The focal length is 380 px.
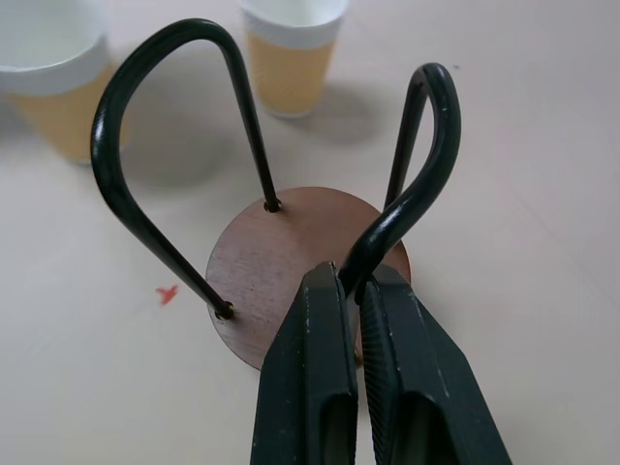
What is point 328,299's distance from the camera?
74 mm

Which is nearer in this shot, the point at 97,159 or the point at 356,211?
the point at 97,159

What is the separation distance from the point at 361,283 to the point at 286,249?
0.261 ft

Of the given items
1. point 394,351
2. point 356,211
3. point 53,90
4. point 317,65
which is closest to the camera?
point 394,351

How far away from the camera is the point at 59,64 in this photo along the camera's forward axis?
205 mm

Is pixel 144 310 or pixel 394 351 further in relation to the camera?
pixel 144 310

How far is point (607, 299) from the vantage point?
262 millimetres

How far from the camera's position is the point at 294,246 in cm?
15.9

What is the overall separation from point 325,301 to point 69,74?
0.21 m

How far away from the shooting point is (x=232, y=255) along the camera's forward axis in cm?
15.8

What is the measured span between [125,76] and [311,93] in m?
0.22

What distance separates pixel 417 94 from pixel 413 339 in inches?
2.37

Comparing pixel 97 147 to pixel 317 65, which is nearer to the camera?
pixel 97 147

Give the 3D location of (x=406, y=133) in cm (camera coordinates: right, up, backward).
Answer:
(3.0, 3.0, -11.4)

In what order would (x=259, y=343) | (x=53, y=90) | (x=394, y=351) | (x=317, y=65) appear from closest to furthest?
(x=394, y=351)
(x=259, y=343)
(x=53, y=90)
(x=317, y=65)

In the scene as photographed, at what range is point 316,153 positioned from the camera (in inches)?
11.52

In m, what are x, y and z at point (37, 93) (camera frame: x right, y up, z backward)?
(-0.146, 0.076, -0.207)

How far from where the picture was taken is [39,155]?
0.26 meters

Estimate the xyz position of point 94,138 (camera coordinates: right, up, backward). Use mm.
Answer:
(-44, 20, -79)

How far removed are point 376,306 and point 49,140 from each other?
26.0 centimetres

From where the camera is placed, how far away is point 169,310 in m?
0.22

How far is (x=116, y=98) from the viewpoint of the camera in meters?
0.08
